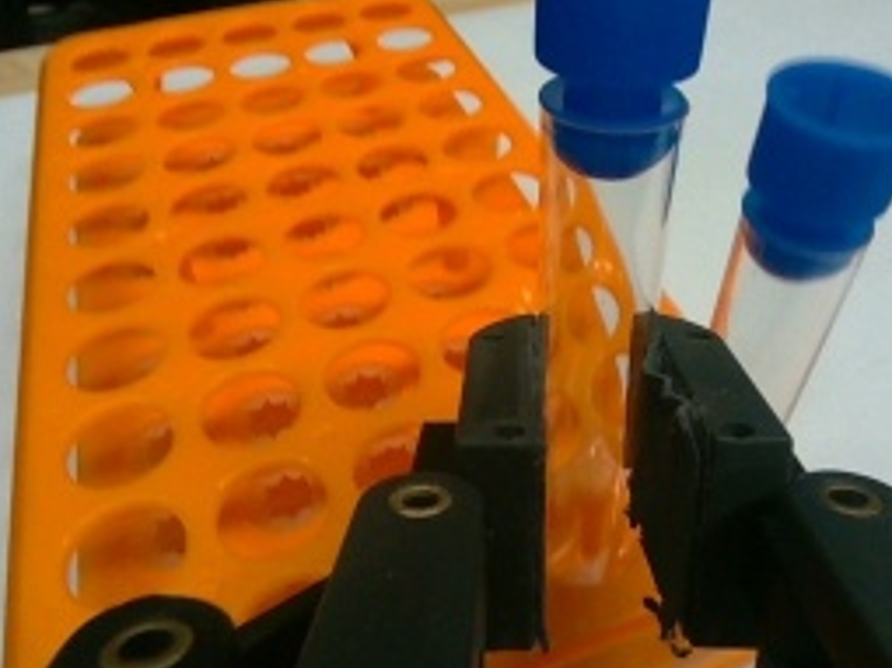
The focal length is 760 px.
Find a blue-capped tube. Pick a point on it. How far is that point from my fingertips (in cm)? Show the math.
Where the fingertips would meet: pixel (582, 409), depth ≈ 11.4 cm
Blue-capped tube: pixel (844, 120), depth ≈ 7.7 cm
Ahead = object depth − fingertip depth = 7.7 − 11.4 = -3.7 cm
Right of the fingertips ≈ 2.3 cm
Down from the fingertips ≈ -3.2 cm
Straight-line distance = √(ahead² + right² + down²) = √((-3.7)² + 2.3² + (-3.2)²) = 5.4 cm
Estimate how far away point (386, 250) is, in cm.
16.9
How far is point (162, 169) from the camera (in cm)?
19.1
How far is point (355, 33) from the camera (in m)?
0.245
